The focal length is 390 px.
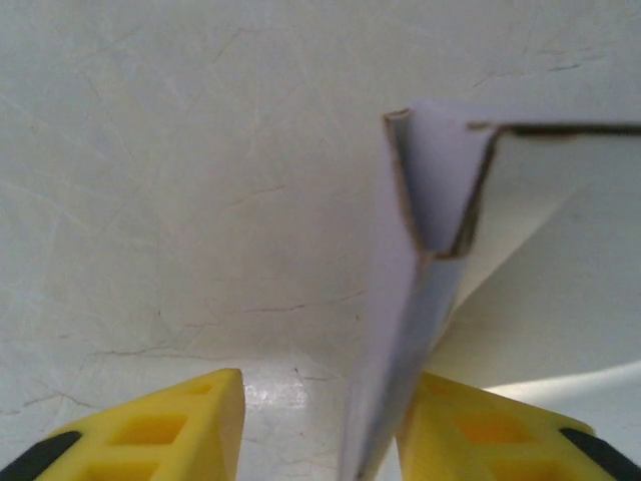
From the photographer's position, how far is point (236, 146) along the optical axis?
107 millimetres

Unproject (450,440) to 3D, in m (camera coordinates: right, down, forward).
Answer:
(0.021, 0.031, 0.061)

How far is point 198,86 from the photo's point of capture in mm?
103

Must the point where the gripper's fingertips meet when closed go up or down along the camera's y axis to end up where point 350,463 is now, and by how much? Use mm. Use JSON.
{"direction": "down", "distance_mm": 34}

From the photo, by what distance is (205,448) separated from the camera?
0.211 feet

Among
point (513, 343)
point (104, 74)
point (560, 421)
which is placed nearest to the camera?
point (560, 421)

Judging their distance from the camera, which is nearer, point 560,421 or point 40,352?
point 560,421

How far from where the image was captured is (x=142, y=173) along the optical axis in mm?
105

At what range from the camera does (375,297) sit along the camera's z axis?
116mm

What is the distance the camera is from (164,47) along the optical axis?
10.1 cm

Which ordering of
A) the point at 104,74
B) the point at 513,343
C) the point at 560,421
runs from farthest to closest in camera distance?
1. the point at 513,343
2. the point at 104,74
3. the point at 560,421

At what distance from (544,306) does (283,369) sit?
0.08 meters

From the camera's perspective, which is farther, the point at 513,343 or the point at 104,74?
the point at 513,343

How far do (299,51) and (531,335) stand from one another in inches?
4.30

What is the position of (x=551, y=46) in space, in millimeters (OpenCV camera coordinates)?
(67, -55, 110)

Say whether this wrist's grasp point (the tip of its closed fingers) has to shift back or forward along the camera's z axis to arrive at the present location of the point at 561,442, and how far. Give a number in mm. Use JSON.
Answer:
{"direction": "back", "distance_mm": 33}

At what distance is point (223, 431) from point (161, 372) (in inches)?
1.84

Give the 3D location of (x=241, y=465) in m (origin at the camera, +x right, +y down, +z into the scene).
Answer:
(-0.023, 0.069, 0.121)

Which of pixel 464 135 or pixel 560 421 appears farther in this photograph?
pixel 464 135

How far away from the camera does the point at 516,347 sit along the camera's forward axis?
0.12 m

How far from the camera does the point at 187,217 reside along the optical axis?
108mm

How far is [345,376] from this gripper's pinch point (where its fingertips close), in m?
0.03

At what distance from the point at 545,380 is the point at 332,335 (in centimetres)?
7.2

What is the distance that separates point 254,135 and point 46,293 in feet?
0.24

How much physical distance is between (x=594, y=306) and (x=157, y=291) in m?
0.13

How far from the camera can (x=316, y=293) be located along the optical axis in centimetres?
11.5

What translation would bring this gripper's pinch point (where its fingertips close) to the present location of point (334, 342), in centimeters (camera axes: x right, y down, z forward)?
(0.5, -0.5, 2.5)
